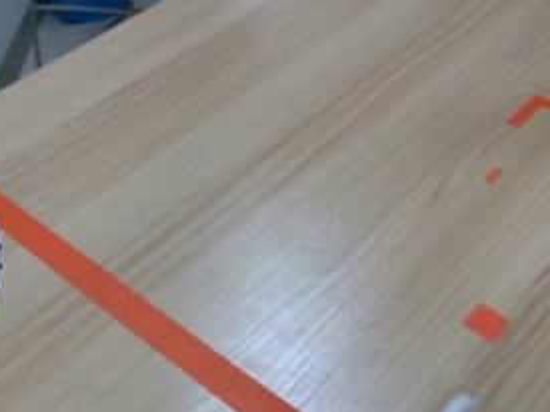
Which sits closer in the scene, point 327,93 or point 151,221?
point 151,221

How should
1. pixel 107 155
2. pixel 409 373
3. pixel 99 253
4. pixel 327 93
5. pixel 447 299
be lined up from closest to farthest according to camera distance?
pixel 409 373
pixel 447 299
pixel 99 253
pixel 107 155
pixel 327 93

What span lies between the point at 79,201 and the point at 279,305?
5.97 inches

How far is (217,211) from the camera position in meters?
0.483

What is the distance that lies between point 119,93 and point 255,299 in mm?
224

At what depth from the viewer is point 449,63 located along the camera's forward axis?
594 mm

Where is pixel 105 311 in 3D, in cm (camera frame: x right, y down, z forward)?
(-9.3, 5.7, 42.7)

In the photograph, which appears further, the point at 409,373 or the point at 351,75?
the point at 351,75

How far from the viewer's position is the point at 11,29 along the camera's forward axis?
175.2 cm

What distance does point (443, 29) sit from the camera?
2.058ft

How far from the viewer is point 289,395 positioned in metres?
0.386

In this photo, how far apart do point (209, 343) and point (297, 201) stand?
117mm

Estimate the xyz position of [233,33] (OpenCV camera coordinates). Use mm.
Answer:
(-34, -139, 632)

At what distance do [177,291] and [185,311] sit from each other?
0.62 inches

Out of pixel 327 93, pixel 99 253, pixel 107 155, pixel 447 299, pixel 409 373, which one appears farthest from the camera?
pixel 327 93

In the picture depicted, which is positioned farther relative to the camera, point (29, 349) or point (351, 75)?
point (351, 75)

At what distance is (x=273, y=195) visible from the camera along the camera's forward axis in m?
0.492

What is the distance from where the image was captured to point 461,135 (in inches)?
20.91

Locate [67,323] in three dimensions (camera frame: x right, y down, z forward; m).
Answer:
(-0.113, 0.063, 0.422)

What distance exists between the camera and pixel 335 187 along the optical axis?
49.5 cm

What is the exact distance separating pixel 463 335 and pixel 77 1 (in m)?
1.580

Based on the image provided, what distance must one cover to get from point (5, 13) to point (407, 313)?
1.532m

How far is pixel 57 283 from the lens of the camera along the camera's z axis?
442 mm
